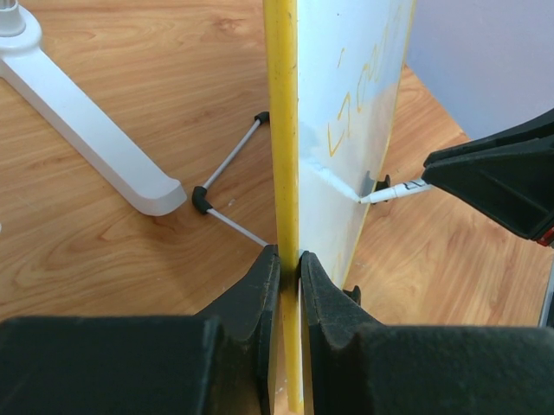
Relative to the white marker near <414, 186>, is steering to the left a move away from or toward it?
away from
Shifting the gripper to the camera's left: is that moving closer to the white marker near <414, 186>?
no
